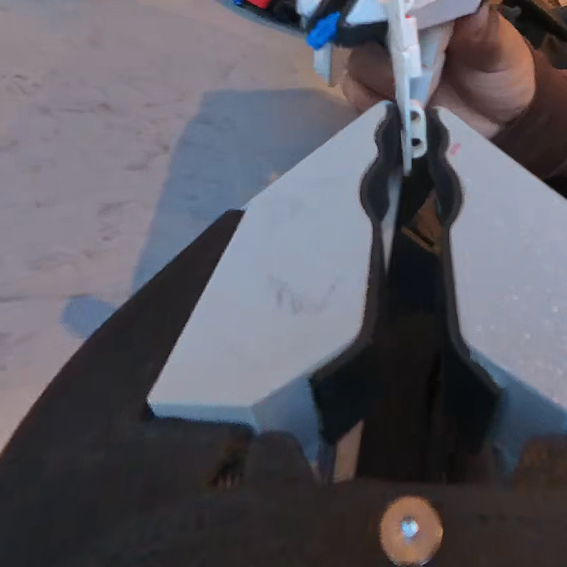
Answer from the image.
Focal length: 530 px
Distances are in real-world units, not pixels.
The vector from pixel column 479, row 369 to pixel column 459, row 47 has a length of 192 mm.
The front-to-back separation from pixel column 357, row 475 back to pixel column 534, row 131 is 136 mm.
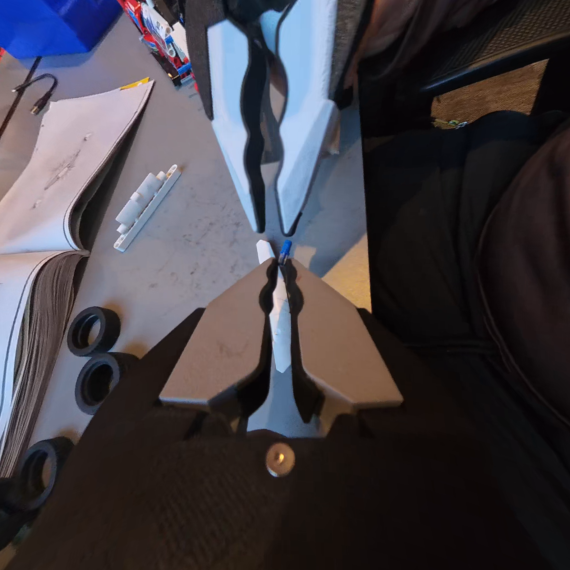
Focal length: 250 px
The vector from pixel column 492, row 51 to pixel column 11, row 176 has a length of 595 mm.
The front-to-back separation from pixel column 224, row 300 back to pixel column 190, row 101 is 197 mm.
